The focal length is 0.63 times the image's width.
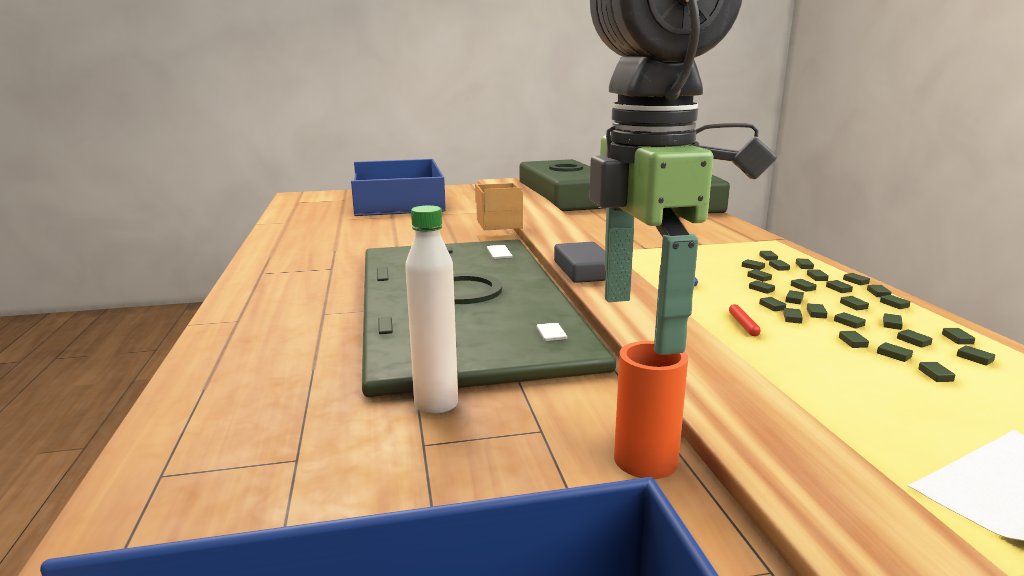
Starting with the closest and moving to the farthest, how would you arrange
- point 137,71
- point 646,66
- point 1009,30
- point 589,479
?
1. point 646,66
2. point 589,479
3. point 1009,30
4. point 137,71

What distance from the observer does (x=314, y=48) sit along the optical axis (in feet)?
9.312

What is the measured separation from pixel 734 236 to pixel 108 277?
9.270ft

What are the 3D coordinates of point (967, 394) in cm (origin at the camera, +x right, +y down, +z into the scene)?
(50.5, 11.8, 72.1)

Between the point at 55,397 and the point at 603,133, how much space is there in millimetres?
2527

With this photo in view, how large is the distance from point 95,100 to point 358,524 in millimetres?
3043

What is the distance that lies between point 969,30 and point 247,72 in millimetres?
2802

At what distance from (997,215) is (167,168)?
326.6cm

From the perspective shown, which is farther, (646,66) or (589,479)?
(589,479)

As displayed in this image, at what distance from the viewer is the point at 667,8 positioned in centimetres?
42.6

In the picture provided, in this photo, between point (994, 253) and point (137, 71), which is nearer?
point (994, 253)

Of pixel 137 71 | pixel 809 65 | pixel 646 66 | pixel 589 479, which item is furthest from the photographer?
pixel 809 65

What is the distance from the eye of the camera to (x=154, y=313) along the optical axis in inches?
116.78

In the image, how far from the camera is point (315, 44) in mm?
2834

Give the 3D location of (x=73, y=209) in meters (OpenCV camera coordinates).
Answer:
(-1.927, -0.345, 2.858)

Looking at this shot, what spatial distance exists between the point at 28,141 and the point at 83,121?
23.8cm

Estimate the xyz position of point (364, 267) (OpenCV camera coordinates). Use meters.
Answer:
(-0.268, -0.037, 1.182)

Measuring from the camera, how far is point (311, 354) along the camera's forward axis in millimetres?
839

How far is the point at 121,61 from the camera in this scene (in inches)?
106.63

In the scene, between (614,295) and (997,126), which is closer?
(614,295)

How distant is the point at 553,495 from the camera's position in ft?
1.264

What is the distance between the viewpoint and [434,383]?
68.2 cm

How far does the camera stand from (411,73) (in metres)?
2.952
